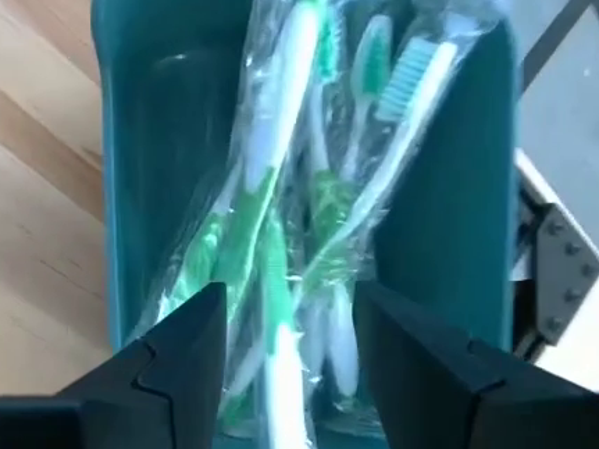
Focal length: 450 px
Input: By how much does the camera's distance to the spot at pixel 574,71 exceed its distance to the spot at pixel 285,296?
Output: 1.387 meters.
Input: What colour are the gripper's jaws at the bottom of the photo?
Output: Black
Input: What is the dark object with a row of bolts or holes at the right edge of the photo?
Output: A dark metal bracket or plate
Input: How far is the spot at pixel 487,180 from where the picture was taken?
Output: About 0.173 meters from the camera.
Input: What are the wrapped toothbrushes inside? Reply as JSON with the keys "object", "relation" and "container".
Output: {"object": "wrapped toothbrushes", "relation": "in", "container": "teal bin"}
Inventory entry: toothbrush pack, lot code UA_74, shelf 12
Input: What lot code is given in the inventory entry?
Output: UA_74
Input: does the camera sit more than 0.3 meters from the spot at pixel 120,291
Reply YES or NO.
Output: NO
Input: Estimate the distance between the camera and the teal bin at 135,150.
Output: Depth: 0.183 meters.
